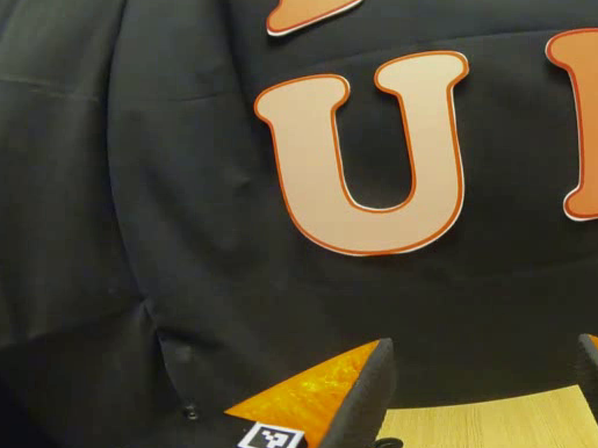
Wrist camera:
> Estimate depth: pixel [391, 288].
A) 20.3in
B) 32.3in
A
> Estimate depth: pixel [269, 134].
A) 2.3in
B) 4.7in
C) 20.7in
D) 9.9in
C
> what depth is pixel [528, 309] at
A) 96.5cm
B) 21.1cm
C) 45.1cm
C
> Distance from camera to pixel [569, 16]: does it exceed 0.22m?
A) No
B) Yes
B
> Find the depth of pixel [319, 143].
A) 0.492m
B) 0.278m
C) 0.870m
A
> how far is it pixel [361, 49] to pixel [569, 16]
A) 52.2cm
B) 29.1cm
B
